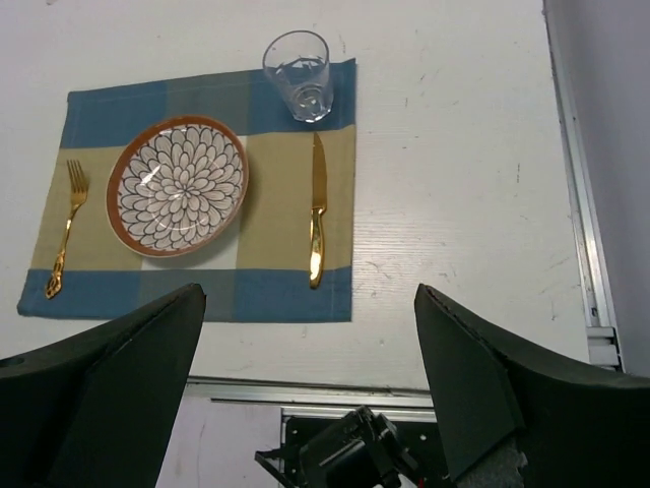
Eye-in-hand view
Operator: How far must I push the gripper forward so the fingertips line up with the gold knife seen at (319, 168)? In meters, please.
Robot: 0.337 m more.
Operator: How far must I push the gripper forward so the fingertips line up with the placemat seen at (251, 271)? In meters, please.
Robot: 0.215 m more.
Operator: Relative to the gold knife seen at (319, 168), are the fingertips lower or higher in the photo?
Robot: The fingertips are lower in the photo.
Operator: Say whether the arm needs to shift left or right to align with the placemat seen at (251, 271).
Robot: It's left for the placemat seen at (251, 271).
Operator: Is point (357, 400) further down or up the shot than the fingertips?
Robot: In the shot, point (357, 400) appears further down.
